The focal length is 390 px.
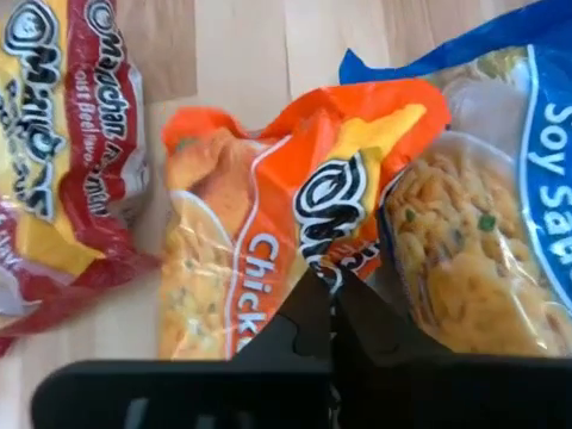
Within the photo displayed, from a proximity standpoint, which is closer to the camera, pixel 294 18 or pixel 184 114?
pixel 184 114

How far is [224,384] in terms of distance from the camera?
0.034 metres

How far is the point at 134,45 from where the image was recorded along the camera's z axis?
0.640 ft

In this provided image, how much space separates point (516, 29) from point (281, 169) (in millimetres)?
91

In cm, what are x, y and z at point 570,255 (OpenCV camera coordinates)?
(7.5, 1.1, 10.0)

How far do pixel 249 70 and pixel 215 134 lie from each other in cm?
6.1

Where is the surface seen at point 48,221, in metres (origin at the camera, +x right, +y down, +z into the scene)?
(-0.081, 0.002, 0.131)

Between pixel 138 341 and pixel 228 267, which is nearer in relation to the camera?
pixel 228 267

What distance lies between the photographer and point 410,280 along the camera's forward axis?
119 mm

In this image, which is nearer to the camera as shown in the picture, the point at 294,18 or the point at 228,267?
the point at 228,267

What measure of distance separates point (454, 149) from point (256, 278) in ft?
0.238

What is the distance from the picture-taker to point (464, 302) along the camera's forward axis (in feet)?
0.357

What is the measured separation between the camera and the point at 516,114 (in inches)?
4.48

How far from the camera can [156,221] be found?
17.3 centimetres

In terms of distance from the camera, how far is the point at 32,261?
0.430 feet

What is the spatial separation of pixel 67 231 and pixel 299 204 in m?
0.085

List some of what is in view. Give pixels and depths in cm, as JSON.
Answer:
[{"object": "blue soy sauce packet", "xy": [518, 204], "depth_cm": 10.7}, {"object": "orange chicken packet", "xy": [255, 238], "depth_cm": 11.9}, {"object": "dark red roast beef packet", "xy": [30, 167], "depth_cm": 13.3}]

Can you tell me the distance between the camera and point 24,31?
138 mm
